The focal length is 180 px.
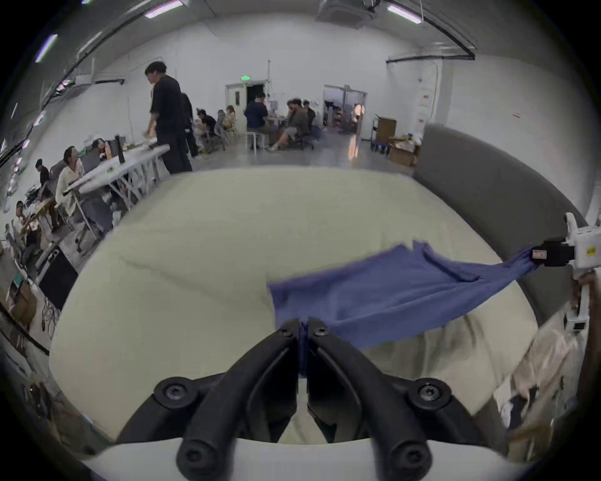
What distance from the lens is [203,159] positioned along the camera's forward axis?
11.146ft

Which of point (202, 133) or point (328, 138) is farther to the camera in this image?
point (328, 138)

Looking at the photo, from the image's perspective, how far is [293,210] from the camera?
0.709 metres

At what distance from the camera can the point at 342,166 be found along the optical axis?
3.280 meters

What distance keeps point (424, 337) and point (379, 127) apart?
576.0 cm

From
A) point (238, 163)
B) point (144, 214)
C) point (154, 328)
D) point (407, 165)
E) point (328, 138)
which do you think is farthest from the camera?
point (328, 138)

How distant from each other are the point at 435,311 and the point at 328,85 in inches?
293.57

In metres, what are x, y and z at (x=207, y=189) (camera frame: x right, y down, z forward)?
(-0.505, -0.279, 0.855)

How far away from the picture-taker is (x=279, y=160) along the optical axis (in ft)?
10.679

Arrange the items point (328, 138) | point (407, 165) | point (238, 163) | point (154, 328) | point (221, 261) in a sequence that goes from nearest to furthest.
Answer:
point (154, 328), point (221, 261), point (238, 163), point (407, 165), point (328, 138)

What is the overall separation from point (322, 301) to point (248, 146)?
14.865ft

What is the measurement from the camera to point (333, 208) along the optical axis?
74.5 centimetres

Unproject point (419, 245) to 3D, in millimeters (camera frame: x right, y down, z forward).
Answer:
(444, 14, 574)

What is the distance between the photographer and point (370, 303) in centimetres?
37.7

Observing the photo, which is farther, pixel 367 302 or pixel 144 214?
pixel 144 214

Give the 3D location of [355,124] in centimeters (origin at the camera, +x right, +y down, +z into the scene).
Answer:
(215.8, -466.5, 591.6)

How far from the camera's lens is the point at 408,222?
70.2 cm

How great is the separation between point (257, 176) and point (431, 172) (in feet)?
4.035

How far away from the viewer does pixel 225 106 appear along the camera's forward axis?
15.662 ft

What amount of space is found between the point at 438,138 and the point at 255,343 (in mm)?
1530

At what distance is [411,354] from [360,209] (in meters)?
0.609

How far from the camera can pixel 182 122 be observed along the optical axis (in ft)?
4.494

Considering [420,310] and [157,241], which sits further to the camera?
[157,241]
